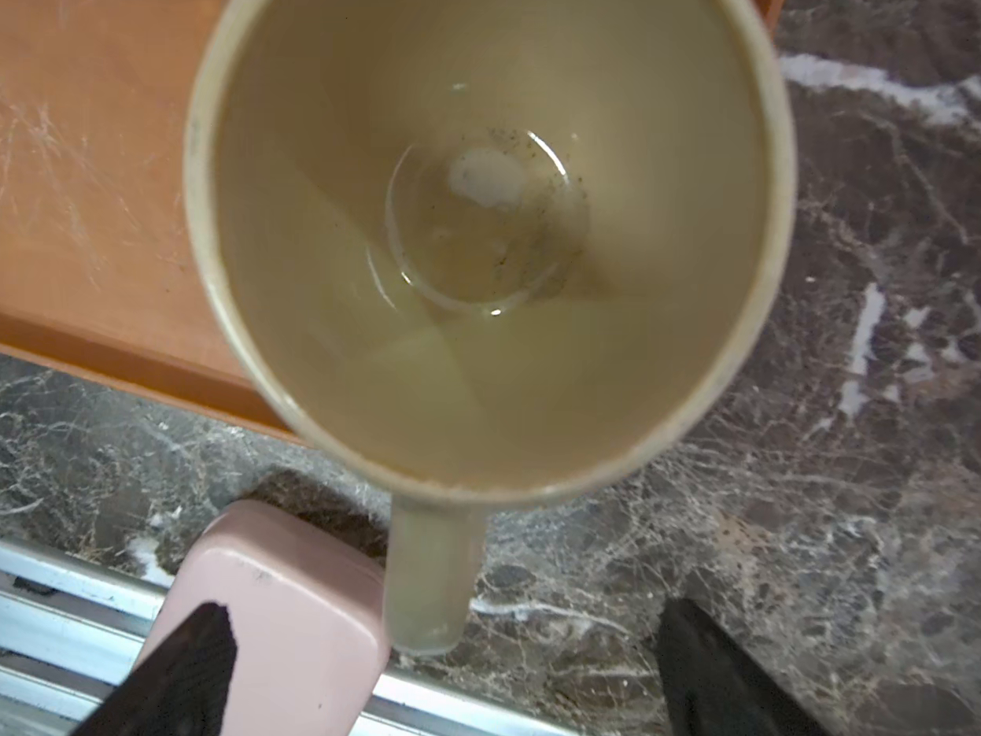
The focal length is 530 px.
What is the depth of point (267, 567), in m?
0.16
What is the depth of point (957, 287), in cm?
16.1
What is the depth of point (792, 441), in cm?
17.1
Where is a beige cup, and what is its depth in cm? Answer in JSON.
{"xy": [490, 162], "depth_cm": 15.5}
